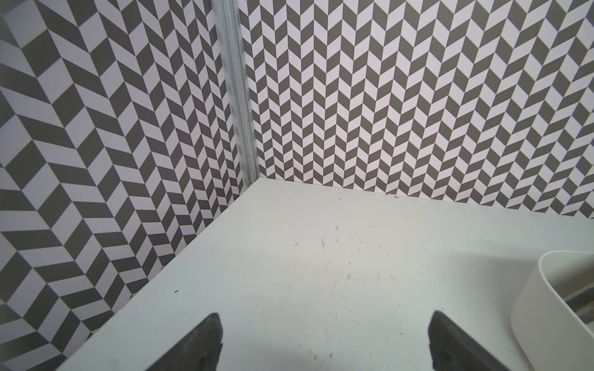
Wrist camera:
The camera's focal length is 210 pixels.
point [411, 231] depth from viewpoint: 14.2 in
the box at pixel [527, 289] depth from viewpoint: 8.1 in
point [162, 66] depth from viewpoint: 11.6 in
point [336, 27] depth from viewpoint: 14.5 in
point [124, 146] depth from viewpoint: 10.2 in
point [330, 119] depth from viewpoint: 17.5 in
